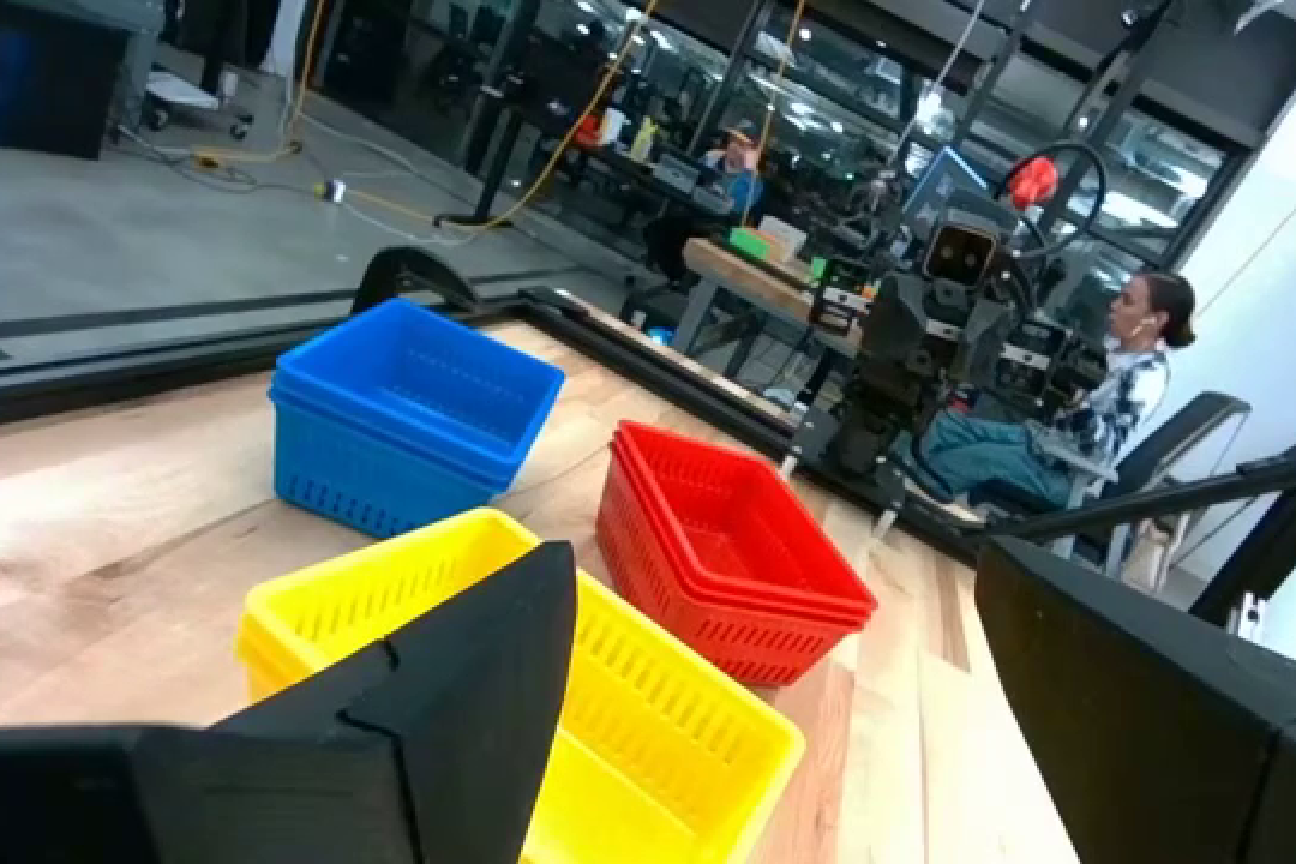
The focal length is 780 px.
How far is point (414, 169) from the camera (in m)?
4.95
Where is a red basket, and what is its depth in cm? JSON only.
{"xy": [764, 634], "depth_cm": 38.5}
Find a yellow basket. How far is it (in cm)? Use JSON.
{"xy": [675, 754], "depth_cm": 29.1}
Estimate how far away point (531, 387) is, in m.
0.49
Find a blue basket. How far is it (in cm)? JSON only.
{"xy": [349, 476], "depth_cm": 36.0}
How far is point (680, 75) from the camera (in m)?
4.35
